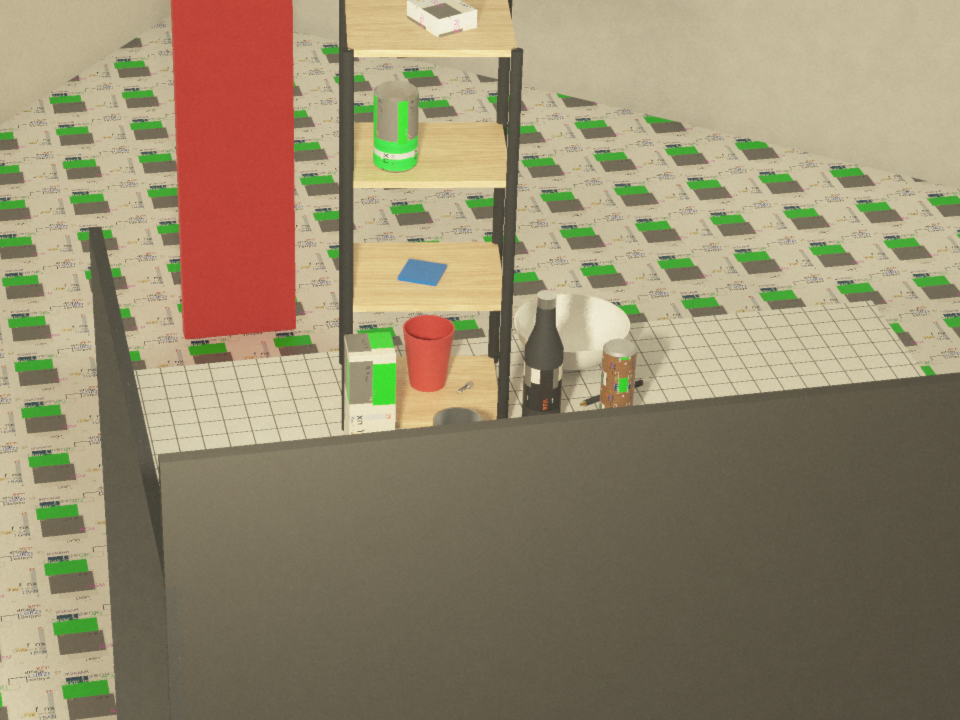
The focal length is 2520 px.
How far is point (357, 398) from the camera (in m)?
3.751
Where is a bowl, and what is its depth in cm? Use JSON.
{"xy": [578, 327], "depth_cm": 415.9}
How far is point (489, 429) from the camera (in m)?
3.099
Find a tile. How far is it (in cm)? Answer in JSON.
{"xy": [422, 272], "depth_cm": 387.5}
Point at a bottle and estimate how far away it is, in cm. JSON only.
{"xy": [543, 361], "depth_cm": 384.3}
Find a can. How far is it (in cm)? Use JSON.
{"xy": [395, 126], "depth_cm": 366.9}
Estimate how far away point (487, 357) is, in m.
4.081
